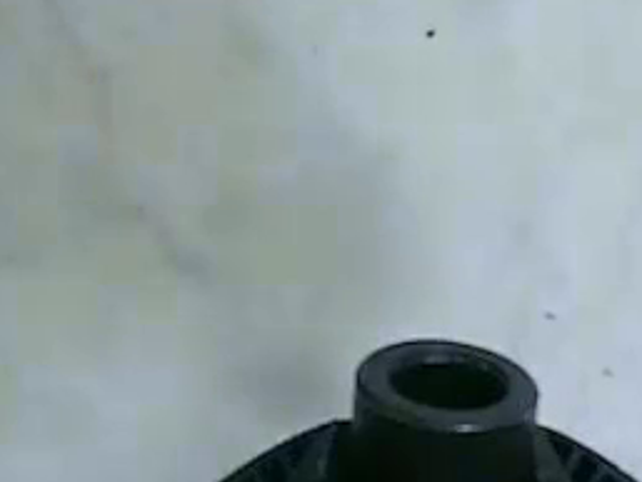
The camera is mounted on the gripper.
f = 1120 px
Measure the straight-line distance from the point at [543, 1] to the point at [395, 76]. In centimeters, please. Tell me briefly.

~1.9 cm

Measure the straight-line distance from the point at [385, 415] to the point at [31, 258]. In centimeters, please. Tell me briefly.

~5.8 cm

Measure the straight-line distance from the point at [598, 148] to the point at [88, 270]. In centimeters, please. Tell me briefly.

~6.6 cm

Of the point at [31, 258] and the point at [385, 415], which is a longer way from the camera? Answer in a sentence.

The point at [31, 258] is the farther one.

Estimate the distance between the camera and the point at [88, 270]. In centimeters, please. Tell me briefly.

Somewhere near 14.8 cm.

